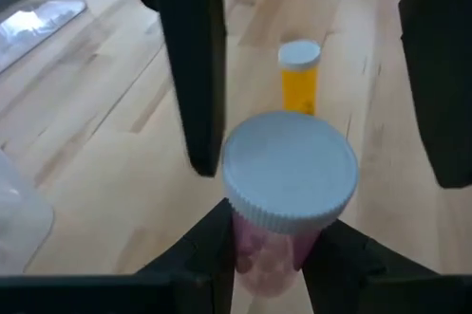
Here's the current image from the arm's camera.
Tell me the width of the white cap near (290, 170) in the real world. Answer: 2.5 centimetres
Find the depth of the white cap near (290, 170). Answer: 5.7 centimetres
